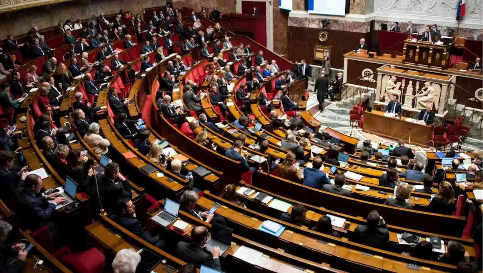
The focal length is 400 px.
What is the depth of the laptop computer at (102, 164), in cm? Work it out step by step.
Opposite edges: (108, 156), (94, 174)
Physical size ~ 30.2 cm
Apparent size = sqrt((108 - 94)**2 + (174 - 156)**2) = 23 px
Depth = focal length * physical size / apparent size = 400 * 30.2 / 23 = 525.2 cm
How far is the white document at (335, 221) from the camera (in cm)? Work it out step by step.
Opposite edges: (325, 215), (346, 220)
Physical size ~ 25.4 cm
Apparent size = sqrt((346 - 325)**2 + (220 - 215)**2) = 22 px
Depth = focal length * physical size / apparent size = 400 * 25.4 / 22 = 461.8 cm
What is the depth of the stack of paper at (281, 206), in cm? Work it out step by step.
Opposite edges: (270, 202), (289, 208)
Physical size ~ 25.6 cm
Apparent size = sqrt((289 - 270)**2 + (208 - 202)**2) = 20 px
Depth = focal length * physical size / apparent size = 400 * 25.6 / 20 = 512.0 cm
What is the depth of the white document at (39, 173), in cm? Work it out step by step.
Opposite edges: (28, 174), (44, 169)
Physical size ~ 21.7 cm
Apparent size = sqrt((44 - 28)**2 + (174 - 169)**2) = 17 px
Depth = focal length * physical size / apparent size = 400 * 21.7 / 17 = 510.6 cm
